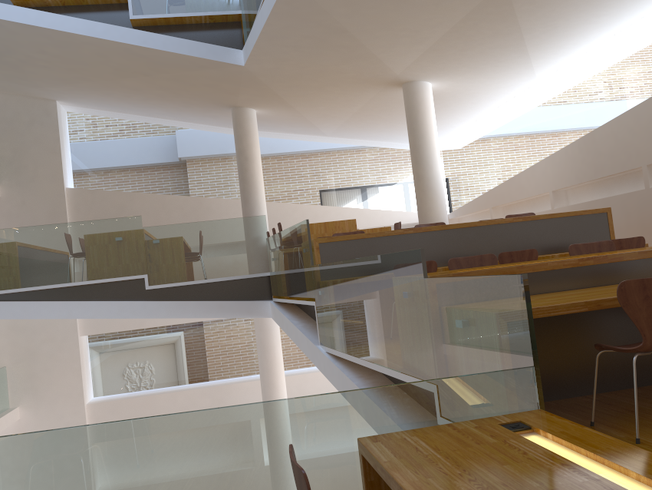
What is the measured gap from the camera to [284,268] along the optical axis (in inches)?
314

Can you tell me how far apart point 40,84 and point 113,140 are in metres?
1.96

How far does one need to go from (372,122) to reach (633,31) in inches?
214

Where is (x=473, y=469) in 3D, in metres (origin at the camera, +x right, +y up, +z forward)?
(0.45, -0.68, 2.08)

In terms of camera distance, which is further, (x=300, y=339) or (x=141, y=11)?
(x=141, y=11)

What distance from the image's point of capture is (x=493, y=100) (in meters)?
10.8

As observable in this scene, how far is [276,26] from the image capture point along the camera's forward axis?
7484 mm

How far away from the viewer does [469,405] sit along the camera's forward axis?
2737mm

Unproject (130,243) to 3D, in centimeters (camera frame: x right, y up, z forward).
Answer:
(-253, 2, 881)

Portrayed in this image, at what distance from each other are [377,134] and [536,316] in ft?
35.1

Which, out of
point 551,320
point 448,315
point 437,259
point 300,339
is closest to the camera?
point 448,315

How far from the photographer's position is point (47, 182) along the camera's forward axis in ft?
42.1

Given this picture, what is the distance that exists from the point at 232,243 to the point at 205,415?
21.2 feet

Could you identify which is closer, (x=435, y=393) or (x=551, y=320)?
(x=435, y=393)

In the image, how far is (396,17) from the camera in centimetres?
721

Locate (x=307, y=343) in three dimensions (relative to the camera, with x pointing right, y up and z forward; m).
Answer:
(-0.18, -1.00, 6.93)

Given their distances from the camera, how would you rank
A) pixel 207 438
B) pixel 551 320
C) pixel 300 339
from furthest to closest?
pixel 300 339 > pixel 551 320 > pixel 207 438

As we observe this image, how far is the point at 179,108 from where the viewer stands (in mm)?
12441

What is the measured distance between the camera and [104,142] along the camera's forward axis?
528 inches

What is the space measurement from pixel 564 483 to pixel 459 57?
7.57 metres

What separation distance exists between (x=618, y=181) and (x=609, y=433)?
620cm

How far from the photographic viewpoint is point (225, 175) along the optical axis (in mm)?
13747

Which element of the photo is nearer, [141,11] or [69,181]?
[141,11]
